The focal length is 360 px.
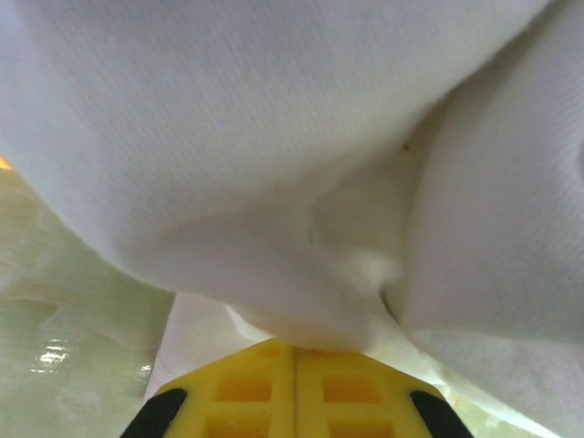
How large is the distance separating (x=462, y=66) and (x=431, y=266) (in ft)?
0.14

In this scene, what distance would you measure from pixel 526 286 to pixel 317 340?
0.146 ft

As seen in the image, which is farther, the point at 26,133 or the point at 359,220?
the point at 359,220

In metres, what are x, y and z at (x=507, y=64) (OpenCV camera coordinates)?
(0.041, -0.030, 0.068)

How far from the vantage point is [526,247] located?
0.07 m

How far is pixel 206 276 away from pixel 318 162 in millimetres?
33

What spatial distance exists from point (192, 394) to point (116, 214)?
35mm

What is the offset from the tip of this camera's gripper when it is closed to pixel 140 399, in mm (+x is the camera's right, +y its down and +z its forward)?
(-50, 28, 19)

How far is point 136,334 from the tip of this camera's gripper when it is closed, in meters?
0.05

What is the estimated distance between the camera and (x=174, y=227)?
7.0 centimetres

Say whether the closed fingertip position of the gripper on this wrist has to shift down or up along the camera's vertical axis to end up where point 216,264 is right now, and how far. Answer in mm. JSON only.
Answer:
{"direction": "up", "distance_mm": 20}

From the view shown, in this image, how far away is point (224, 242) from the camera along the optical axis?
74mm

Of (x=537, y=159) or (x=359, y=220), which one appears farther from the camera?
(x=359, y=220)

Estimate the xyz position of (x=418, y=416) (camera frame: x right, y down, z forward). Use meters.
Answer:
(0.020, 0.031, 0.057)

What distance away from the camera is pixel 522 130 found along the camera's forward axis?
0.213ft

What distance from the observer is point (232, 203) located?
2.79 inches

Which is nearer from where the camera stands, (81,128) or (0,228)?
(81,128)

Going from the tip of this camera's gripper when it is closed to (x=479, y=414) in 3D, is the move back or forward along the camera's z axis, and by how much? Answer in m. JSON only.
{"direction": "forward", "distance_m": 0.055}

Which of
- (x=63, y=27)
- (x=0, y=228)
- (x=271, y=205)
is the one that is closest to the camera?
(x=63, y=27)

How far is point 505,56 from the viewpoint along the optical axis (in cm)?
6.8

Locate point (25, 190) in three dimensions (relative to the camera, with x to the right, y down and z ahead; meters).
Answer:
(-0.075, -0.008, 0.100)

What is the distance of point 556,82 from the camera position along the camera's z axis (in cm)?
6.1

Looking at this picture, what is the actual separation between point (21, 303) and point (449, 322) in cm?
11.5

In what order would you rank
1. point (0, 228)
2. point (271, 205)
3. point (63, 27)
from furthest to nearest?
point (0, 228) → point (271, 205) → point (63, 27)

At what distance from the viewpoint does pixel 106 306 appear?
0.11 metres

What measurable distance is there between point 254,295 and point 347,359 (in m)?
0.02

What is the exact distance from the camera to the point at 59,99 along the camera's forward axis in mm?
57
